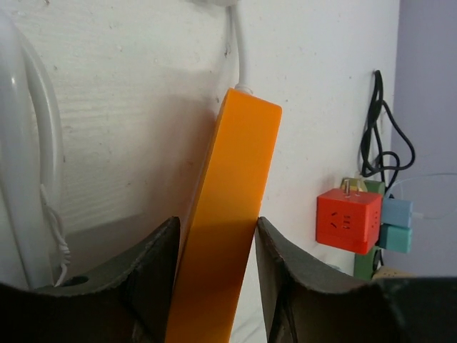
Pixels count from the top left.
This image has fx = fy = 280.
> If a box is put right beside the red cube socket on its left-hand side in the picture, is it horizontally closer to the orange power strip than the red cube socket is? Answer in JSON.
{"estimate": "yes"}
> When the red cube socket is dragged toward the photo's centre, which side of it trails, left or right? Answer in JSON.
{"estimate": "right"}
